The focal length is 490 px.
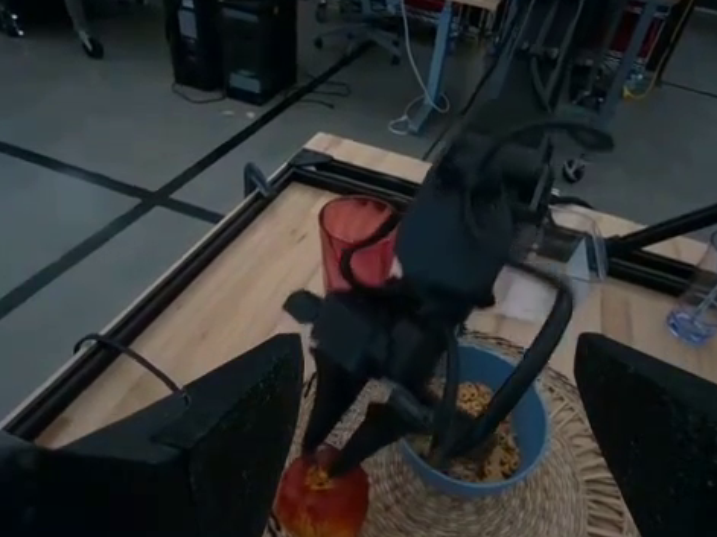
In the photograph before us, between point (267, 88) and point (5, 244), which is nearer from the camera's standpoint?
point (5, 244)

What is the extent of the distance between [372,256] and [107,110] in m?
2.896

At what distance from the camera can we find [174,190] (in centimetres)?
234.5

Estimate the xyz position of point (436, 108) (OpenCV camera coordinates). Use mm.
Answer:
(508, -1034, 3165)

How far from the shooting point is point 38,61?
3.281 metres

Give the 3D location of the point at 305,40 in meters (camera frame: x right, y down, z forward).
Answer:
(-0.408, -1.790, 3.924)

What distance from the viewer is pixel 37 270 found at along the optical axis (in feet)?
6.200

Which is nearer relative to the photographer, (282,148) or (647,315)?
(647,315)

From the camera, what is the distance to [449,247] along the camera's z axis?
282 mm

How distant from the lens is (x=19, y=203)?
218.6 cm

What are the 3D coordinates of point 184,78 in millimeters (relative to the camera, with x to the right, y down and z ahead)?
(-1078, -1193, 3205)

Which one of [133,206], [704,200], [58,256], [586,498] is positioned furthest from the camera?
[704,200]

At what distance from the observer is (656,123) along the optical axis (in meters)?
3.370

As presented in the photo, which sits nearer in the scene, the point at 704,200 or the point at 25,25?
the point at 704,200

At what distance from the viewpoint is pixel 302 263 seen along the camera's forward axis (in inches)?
27.67

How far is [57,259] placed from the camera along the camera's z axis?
1941mm

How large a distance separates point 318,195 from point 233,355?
1.157ft

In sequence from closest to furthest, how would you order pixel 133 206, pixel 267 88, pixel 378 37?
1. pixel 133 206
2. pixel 267 88
3. pixel 378 37

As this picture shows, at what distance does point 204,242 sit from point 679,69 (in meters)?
5.098

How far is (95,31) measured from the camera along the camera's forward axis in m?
3.743

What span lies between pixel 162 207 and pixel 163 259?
1.180 feet

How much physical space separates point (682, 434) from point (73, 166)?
9.103 ft

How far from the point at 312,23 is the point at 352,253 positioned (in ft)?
13.566
